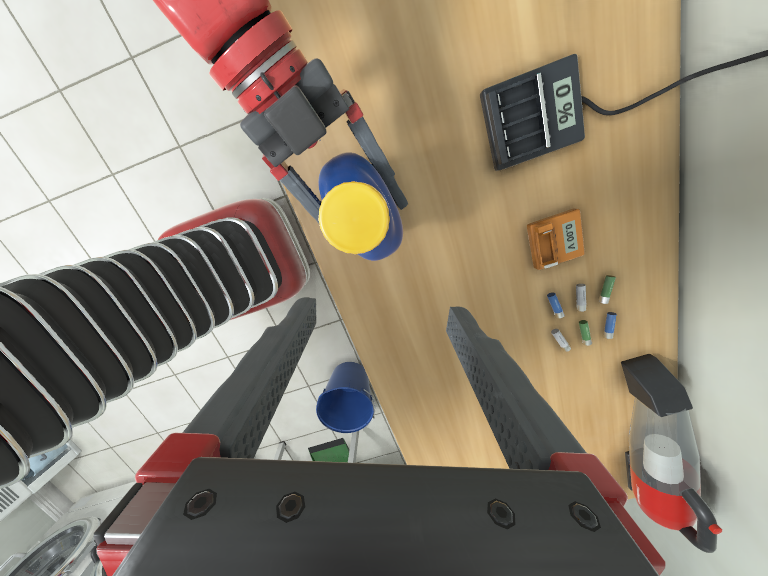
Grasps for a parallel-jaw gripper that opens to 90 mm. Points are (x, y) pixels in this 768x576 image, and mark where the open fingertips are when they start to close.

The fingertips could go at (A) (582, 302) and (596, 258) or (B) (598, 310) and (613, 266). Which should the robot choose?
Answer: B

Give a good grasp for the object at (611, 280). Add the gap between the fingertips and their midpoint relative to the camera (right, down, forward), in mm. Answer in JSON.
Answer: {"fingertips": [[600, 307], [606, 268]], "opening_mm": 74, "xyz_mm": [389, 1, 494]}

